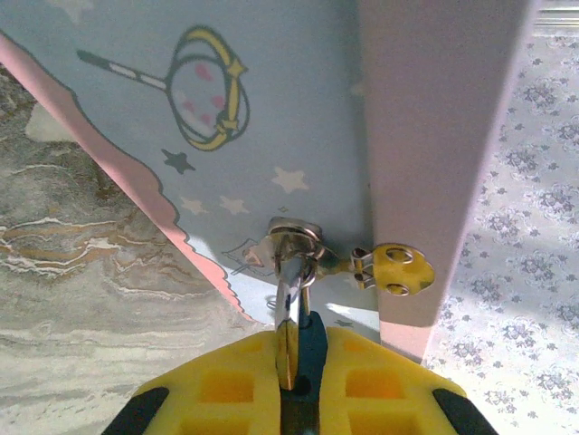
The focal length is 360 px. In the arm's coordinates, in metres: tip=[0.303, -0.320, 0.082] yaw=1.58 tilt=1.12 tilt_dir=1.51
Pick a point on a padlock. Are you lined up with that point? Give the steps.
Padlock: at (313, 349)
Spot straight below the gripper: (124, 281)
Error right in the picture ≈ -0.008 m (measured in the arm's xy plane; from this camera angle, the point appears right of the landing spot)
Error up in the picture ≈ 0.013 m (measured in the arm's xy plane; from this camera angle, the point appears below the landing spot)
Picture right, in the arm's axes = (cos(yaw), sin(yaw)) = (cos(1.58), sin(1.58)) = (-0.009, 1.000)
Picture up, in the arm's axes = (-sin(yaw), cos(yaw)) = (-1.000, -0.009)
Move = error right * picture right + error up * picture up = -0.008 * (-0.009, 1.000) + 0.013 * (-1.000, -0.009) = (-0.013, -0.008) m
Target = tip + move = (0.303, -0.320) + (-0.013, -0.008) = (0.290, -0.328) m
Length of the move = sqrt((-0.013)^2 + (-0.008)^2) = 0.015 m
Lined up (within 0.02 m)? 0.015 < 0.02, so yes
